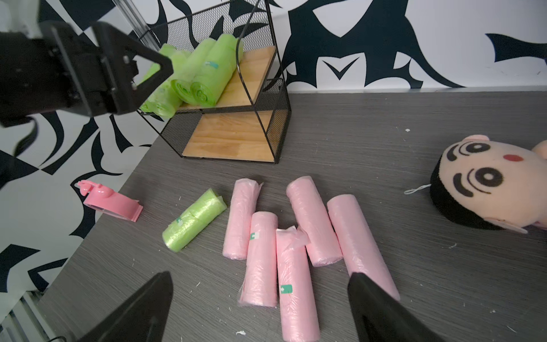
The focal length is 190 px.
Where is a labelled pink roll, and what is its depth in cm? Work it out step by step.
Pixel: (363, 259)
Edge pixels: (344, 259), (376, 244)
Apparent span = √((376 - 344)² + (259 - 244)²) = 35 px
Real span ≈ 4.9 cm
Distance = focal length · real span / apparent span = 190 · 4.9 / 35 = 26.6 cm
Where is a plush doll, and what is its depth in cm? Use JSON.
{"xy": [489, 177], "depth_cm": 22.2}
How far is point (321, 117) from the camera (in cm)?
47.5
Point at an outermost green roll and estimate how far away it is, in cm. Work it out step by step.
Pixel: (183, 229)
Edge pixels: (184, 211), (202, 230)
Apparent span = √((202 - 184)² + (230 - 211)²) = 26 px
Real span ≈ 5.1 cm
Distance = focal length · real span / apparent span = 190 · 5.1 / 26 = 37.3 cm
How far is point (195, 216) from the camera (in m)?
0.389
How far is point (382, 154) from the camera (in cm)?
37.7
